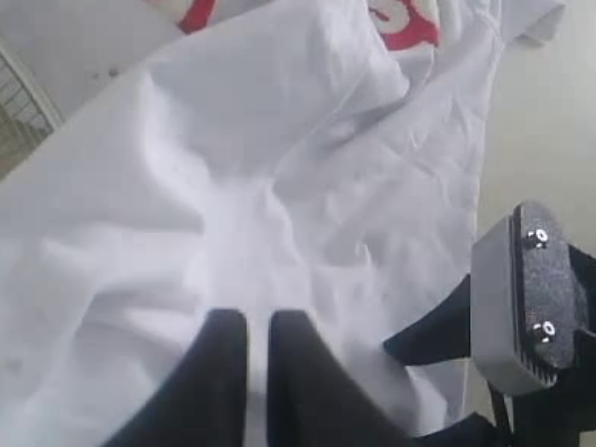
Prompt: Is pixel column 397, row 421 farther from the camera than pixel column 575, row 173?
(A) No (B) Yes
Response: (A) No

Prompt: For this image, determine the depth of pixel column 374, row 231.
(A) 45.5 cm (B) 22.3 cm
Response: (A) 45.5 cm

Prompt: What distance separates pixel column 3, row 112 from the camera?
(A) 22.6 cm (B) 37.8 cm (C) 63.1 cm
Response: (B) 37.8 cm

Prompt: How far into the scene is pixel column 363, row 89, counting from the camera?
(A) 61.3 cm (B) 40.8 cm
Response: (B) 40.8 cm

Prompt: What's the camera depth reading for pixel column 327, row 144?
(A) 27.3 cm (B) 45.3 cm
Response: (B) 45.3 cm

Prompt: In this picture, how far from the camera is pixel column 42, row 77?
(A) 13.1 cm (B) 21.9 cm (C) 36.8 cm
Response: (C) 36.8 cm

